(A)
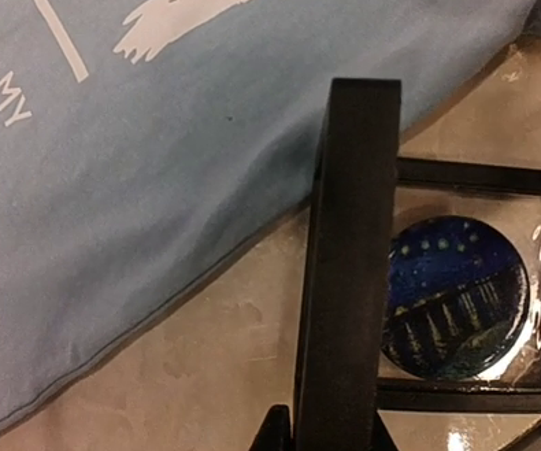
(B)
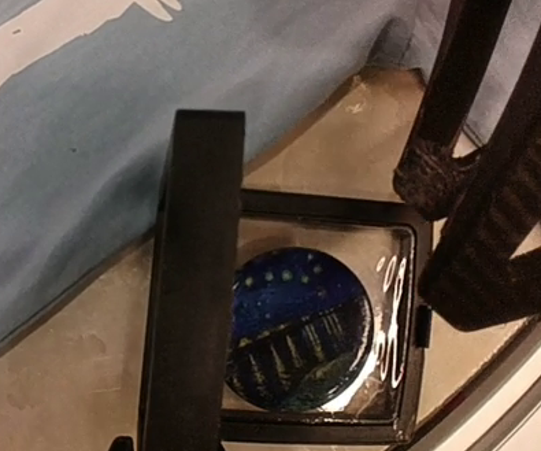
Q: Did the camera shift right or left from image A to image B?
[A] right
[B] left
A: [A]
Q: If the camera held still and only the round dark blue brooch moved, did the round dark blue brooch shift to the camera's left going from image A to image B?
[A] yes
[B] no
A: [A]
